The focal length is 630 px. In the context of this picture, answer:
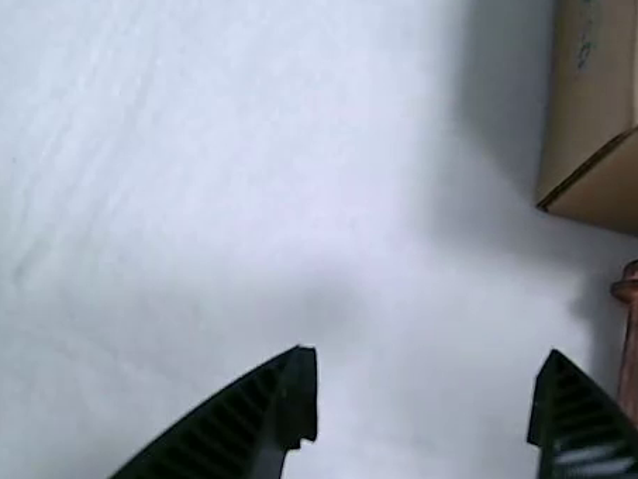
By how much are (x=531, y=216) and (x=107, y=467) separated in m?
0.14

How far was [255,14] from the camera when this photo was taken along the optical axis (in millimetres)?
218

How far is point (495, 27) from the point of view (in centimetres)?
22.6

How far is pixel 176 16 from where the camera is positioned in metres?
0.21

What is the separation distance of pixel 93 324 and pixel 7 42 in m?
0.10

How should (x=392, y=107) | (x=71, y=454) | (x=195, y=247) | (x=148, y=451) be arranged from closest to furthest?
(x=148, y=451) → (x=71, y=454) → (x=195, y=247) → (x=392, y=107)

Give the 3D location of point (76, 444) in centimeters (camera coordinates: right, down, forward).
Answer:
(-6.2, 5.2, 16.2)

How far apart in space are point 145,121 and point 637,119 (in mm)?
137

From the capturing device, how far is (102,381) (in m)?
0.17

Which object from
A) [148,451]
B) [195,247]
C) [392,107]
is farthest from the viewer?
[392,107]

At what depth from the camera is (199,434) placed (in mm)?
102

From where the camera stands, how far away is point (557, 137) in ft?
0.64

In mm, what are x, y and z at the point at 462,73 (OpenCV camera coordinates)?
(49, -56, 218)

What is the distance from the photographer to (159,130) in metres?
0.20

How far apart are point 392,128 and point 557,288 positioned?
2.84 inches

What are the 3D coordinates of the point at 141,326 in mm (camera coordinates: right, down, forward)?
(-48, 24, 175)

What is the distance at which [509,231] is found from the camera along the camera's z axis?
0.20 meters

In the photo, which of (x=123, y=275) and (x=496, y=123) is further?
(x=496, y=123)

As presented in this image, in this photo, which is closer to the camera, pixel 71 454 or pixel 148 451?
pixel 148 451

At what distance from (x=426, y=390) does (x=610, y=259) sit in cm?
7.4

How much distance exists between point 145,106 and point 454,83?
100 millimetres

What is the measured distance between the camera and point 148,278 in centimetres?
18.1
